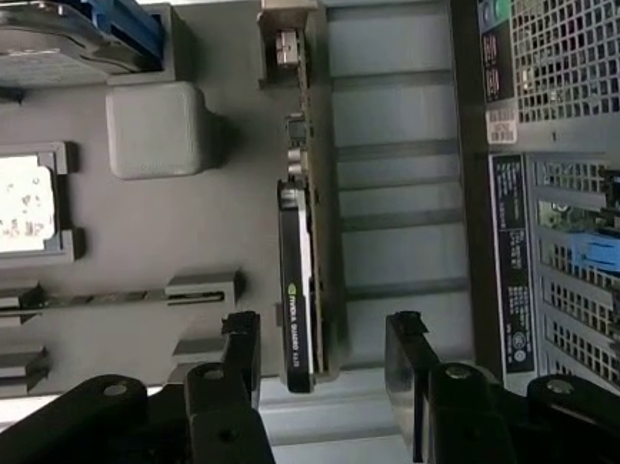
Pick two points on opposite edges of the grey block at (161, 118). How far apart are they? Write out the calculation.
Real span ≈ 2.8 cm
Endpoints: (159, 85), (166, 176)
Span in pixels = √((166 - 159)² + (176 - 85)²) = 91 px
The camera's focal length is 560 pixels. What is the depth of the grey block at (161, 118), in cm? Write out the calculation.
Depth = focal length · real span / span in pixels = 560 · 2.8 / 91 = 17.2 cm
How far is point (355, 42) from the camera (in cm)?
31.7
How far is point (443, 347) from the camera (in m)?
0.32
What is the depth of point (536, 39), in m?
0.24
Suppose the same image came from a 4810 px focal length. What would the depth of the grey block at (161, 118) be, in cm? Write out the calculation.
Depth = focal length · real span / span in pixels = 4810 · 2.8 / 91 = 148.0 cm
